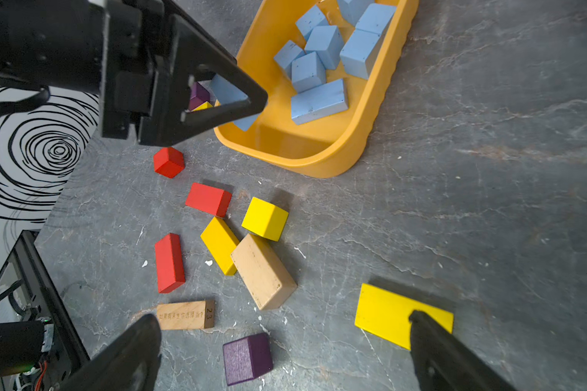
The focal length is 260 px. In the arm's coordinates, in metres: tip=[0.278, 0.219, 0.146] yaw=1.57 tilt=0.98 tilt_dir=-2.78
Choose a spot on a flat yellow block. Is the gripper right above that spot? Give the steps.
Flat yellow block: pixel (386, 312)
Where the gripper would land: (361, 315)
Error right in the image ≈ 0.018 m
Error up in the image ≈ 0.002 m
Image right, in the arm's axes = (cos(yaw), sin(yaw)) = (cos(1.57), sin(1.57)) = (0.001, 1.000)
Image up, in the arm's axes = (-sin(yaw), cos(yaw)) = (-1.000, 0.001)
Move = error right × image right + error up × image up = 0.018 × (0.001, 1.000) + 0.002 × (-1.000, 0.001) = (-0.002, 0.018) m
Goal = tip + move = (0.278, 0.219) + (-0.002, 0.018) = (0.276, 0.237) m
Length of the move = √((-0.002)² + 0.018²) = 0.018 m
Lined up (within 0.02 m)? 0.018 < 0.02, so yes
